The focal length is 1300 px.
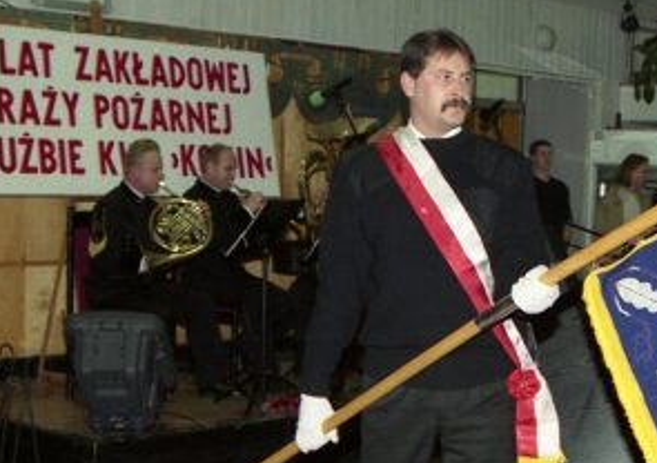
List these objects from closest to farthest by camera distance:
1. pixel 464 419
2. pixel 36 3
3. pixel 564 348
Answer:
1. pixel 464 419
2. pixel 564 348
3. pixel 36 3

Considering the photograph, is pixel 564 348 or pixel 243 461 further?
pixel 243 461

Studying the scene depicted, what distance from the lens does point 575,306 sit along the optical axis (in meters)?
4.70

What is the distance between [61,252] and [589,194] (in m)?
6.28

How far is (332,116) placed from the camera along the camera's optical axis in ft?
35.4

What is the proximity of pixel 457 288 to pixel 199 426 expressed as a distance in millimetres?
3157

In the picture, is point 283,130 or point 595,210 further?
point 595,210

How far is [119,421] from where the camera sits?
598 cm

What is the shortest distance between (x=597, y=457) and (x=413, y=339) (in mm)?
1706

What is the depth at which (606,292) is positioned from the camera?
2.58m

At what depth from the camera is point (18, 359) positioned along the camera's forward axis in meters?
8.89

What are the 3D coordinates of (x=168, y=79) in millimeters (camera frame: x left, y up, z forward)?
(1156, 1103, 9615)

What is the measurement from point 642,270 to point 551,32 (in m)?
10.5

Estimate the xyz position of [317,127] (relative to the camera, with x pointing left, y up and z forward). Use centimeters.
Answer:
(9, 84, 1074)

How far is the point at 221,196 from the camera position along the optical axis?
25.3 ft

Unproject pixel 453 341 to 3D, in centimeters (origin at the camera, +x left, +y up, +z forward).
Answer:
(-29, -26, 301)

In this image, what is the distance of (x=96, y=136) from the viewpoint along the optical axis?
9.21 m

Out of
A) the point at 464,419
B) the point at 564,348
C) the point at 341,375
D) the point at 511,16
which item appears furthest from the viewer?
the point at 511,16

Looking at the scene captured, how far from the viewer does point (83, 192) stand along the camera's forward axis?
9188mm

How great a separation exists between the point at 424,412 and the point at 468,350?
0.63ft

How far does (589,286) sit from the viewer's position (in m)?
2.60

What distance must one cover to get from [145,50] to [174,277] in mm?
2605

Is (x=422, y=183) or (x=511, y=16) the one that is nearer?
(x=422, y=183)
